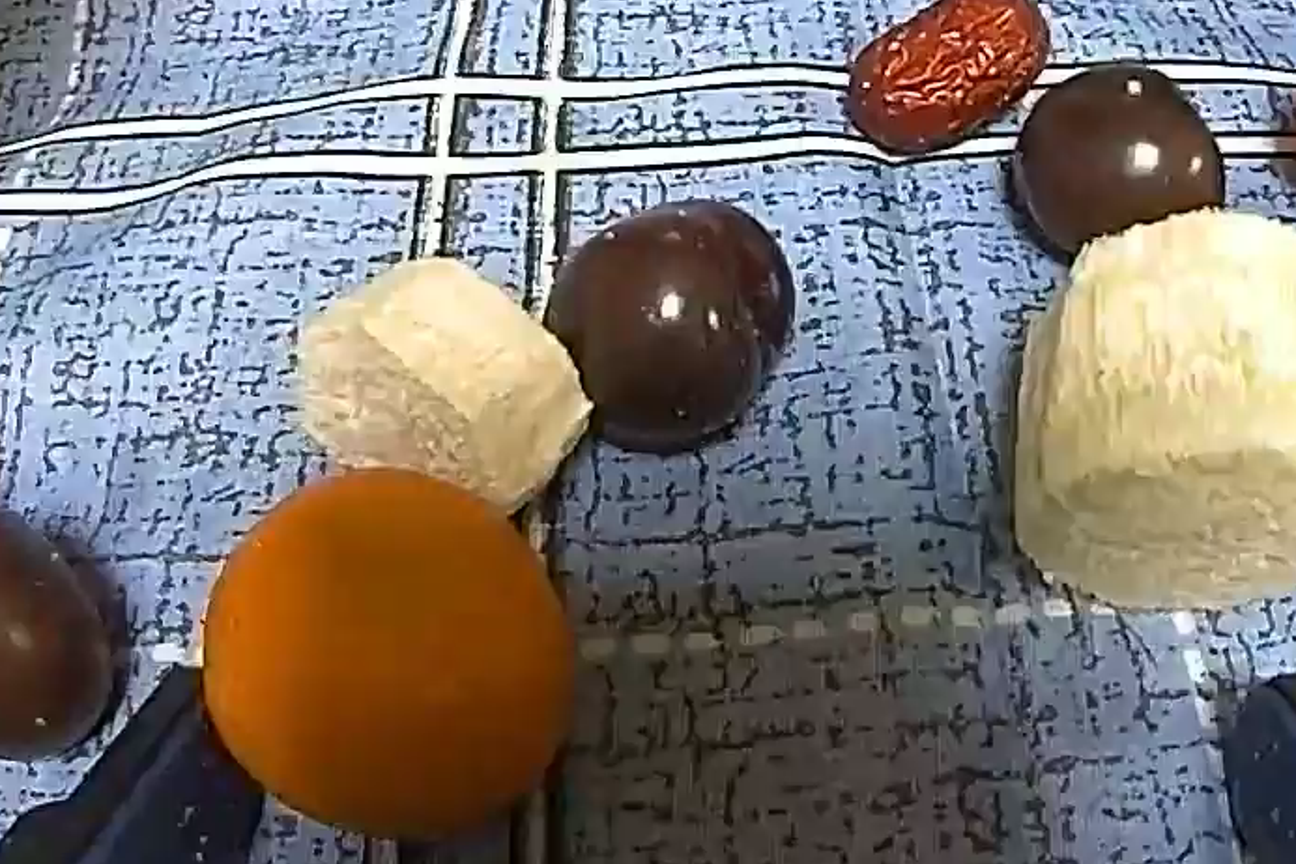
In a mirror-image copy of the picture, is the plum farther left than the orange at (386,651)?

yes

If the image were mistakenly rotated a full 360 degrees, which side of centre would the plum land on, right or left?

right

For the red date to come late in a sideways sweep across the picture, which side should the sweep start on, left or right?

left

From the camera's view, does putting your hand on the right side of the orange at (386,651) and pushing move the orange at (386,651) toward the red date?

no

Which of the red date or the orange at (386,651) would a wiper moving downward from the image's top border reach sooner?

the red date

